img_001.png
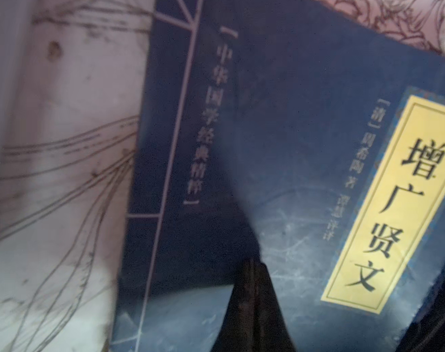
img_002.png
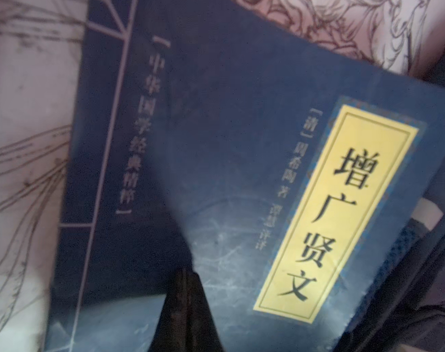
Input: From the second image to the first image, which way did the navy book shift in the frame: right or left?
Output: right
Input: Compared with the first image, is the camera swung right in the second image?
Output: yes
